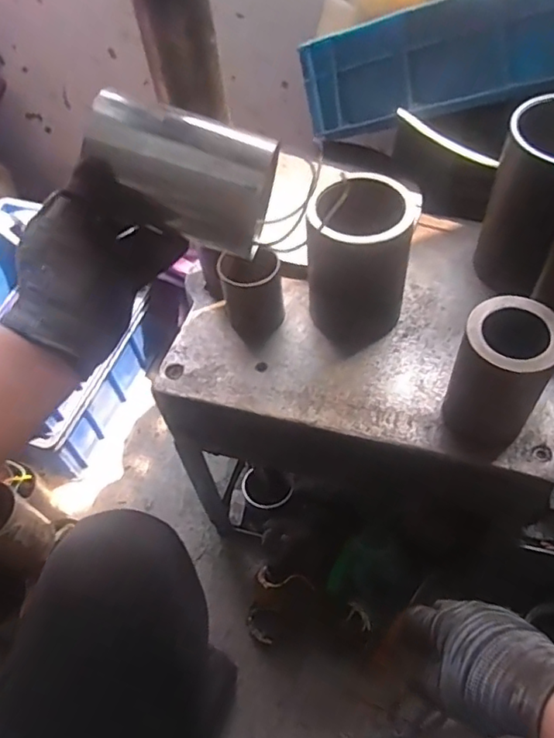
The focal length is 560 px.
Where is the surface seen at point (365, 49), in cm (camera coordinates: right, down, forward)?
(11.9, -41.5, 77.6)

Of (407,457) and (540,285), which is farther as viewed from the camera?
(407,457)

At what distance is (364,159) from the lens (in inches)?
35.57

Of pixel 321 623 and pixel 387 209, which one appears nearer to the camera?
pixel 387 209

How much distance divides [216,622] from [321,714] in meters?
0.22

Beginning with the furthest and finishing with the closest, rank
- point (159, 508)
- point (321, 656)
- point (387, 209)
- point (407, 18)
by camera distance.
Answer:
point (159, 508) > point (321, 656) > point (407, 18) > point (387, 209)

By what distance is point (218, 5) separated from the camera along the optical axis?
1077mm

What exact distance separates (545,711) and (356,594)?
553 mm

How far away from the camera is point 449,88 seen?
75.0 centimetres

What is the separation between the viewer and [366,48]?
0.77 metres

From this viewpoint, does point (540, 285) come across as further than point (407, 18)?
No

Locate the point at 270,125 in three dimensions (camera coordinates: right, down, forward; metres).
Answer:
(-0.008, -0.474, 1.164)

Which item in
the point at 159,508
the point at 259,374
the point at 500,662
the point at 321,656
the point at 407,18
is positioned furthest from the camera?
the point at 159,508

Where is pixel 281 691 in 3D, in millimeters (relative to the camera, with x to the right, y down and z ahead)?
(7, 506, 822)

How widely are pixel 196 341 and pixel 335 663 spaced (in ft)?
1.79

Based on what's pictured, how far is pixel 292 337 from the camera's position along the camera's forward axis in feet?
2.24

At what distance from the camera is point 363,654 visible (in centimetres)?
82.0

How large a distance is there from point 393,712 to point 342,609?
0.17 metres

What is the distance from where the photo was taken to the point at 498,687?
34.4 cm

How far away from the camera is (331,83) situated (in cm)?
81.0

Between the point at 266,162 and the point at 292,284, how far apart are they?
0.32 metres

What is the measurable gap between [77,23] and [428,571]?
1.21 meters

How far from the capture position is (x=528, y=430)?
22.81 inches
